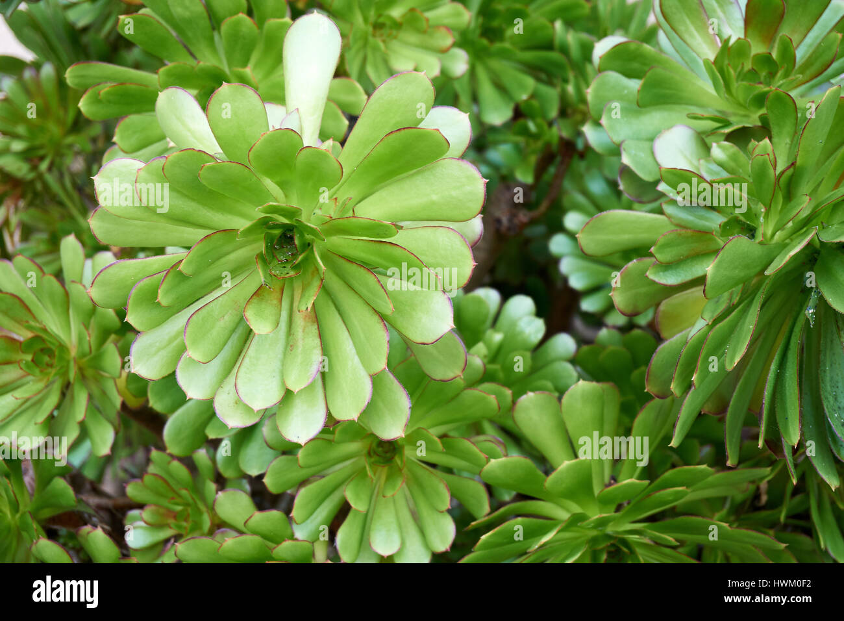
The aeonium rosette at pixel 293,243 is at a depth of 39.7 cm.
The true width of the aeonium rosette at pixel 293,243 is 18.0 cm.
